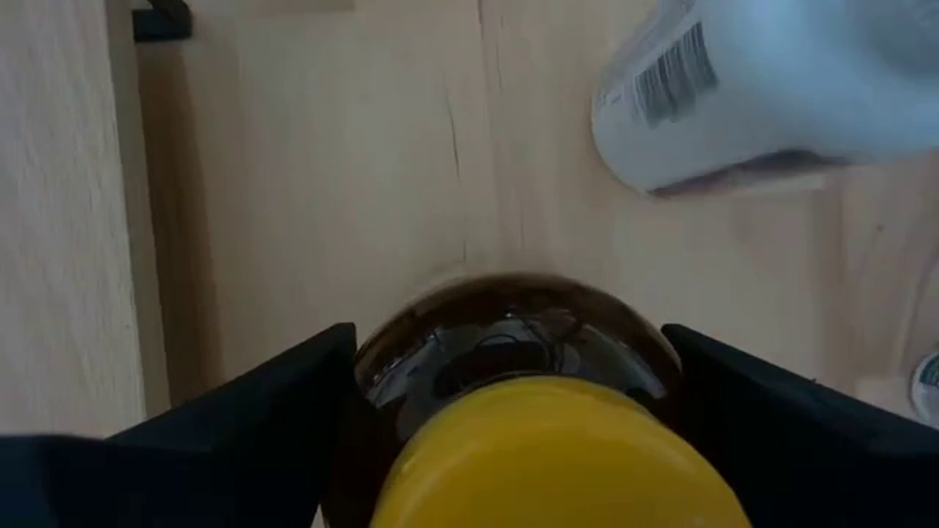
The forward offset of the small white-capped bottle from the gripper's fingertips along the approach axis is 0.008 metres.
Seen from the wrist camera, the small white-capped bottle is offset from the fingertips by 0.047 metres to the right.
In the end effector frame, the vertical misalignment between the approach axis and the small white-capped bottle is 0.058 metres up.
